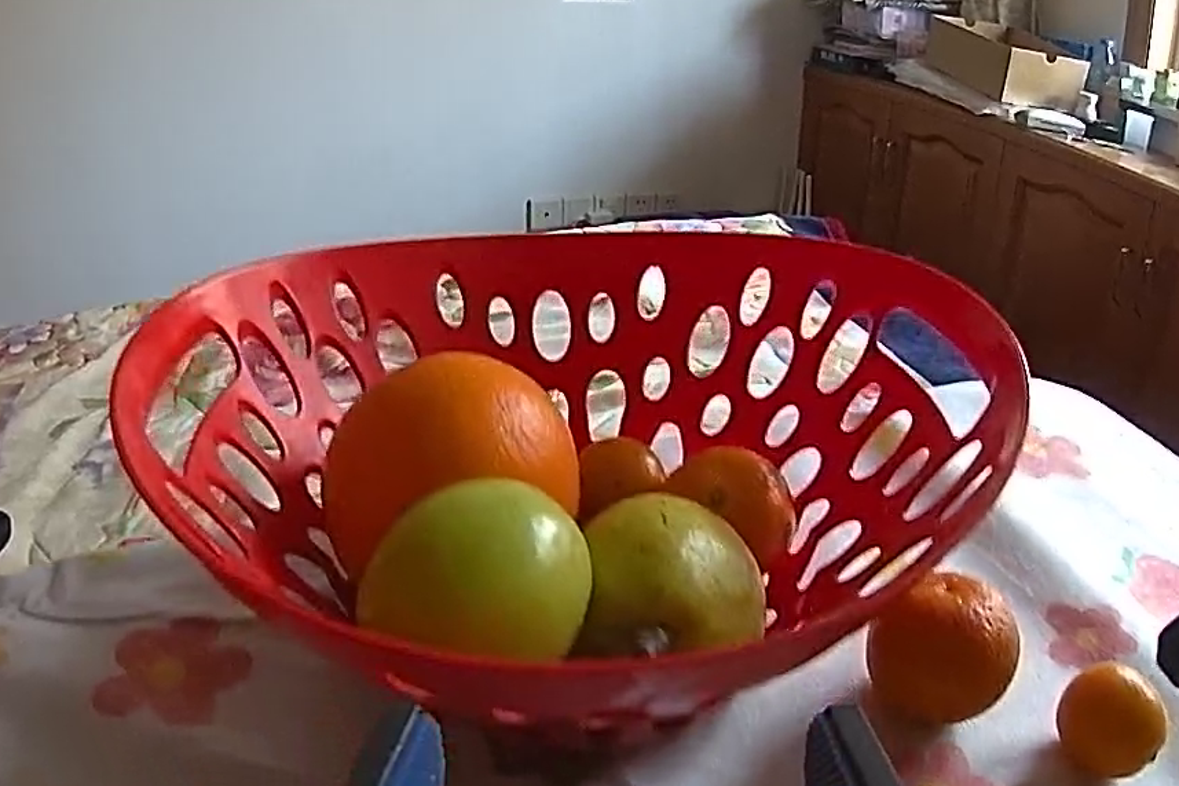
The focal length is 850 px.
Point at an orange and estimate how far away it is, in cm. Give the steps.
Location: (454, 419)
Edges: (322, 491), (560, 417)
Apparent size = sqrt((560 - 322)^2 + (491 - 417)^2) = 249 px
True size: about 7.2 cm
Distance = focal length * true size / apparent size = 850 * 7.2 / 249 = 24.6 cm
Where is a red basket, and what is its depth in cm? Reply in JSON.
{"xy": [721, 337], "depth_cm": 32.8}
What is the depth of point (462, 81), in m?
1.76
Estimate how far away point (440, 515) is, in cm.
18.4
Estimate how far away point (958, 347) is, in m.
0.24
